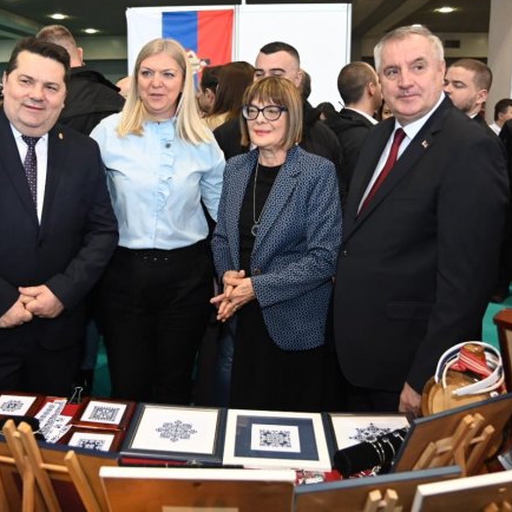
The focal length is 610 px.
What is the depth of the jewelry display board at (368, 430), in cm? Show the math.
Endpoints: (332, 433), (406, 417)
Real size ≈ 18.6 cm
Size in pixels = √((406 - 332)² + (433 - 417)²) = 76 px
Distance from the camera = focal length × real size / size in pixels = 610 × 18.6 / 76 = 149.3 cm
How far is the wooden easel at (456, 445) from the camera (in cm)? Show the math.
Endpoints: (413, 470), (483, 417)
Real size ≈ 16.8 cm
Size in pixels = √((483 - 413)² + (470 - 417)²) = 88 px
Distance from the camera = focal length × real size / size in pixels = 610 × 16.8 / 88 = 116.5 cm
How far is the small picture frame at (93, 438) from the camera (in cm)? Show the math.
Endpoints: (66, 437), (120, 443)
Real size ≈ 12.9 cm
Size in pixels = √((120 - 66)² + (443 - 437)²) = 54 px
Distance from the camera = focal length × real size / size in pixels = 610 × 12.9 / 54 = 145.7 cm
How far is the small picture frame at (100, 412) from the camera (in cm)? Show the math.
Endpoints: (74, 423), (134, 403)
Real size ≈ 16.3 cm
Size in pixels = √((134 - 74)² + (423 - 403)²) = 63 px
Distance from the camera = focal length × real size / size in pixels = 610 × 16.3 / 63 = 157.8 cm
